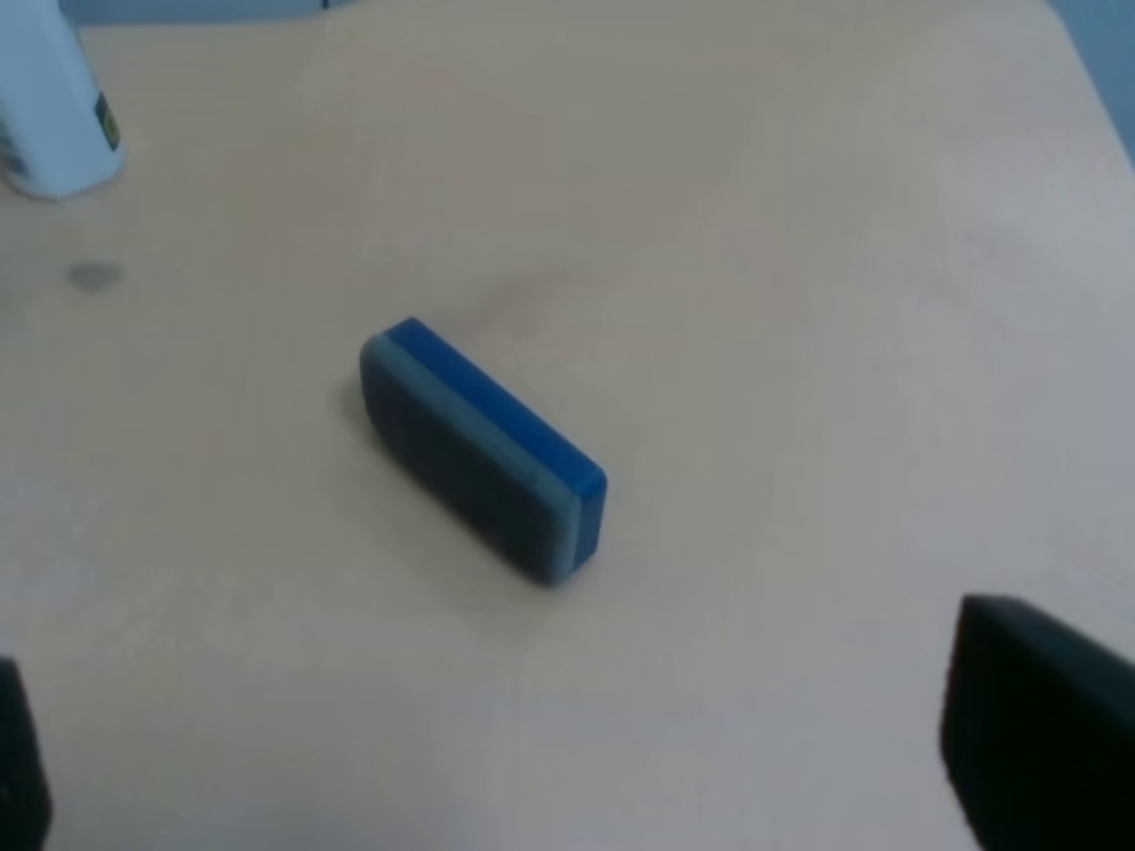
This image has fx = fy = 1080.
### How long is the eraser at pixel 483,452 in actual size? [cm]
11.3 centimeters

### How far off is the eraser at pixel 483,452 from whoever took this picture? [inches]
15.0 inches

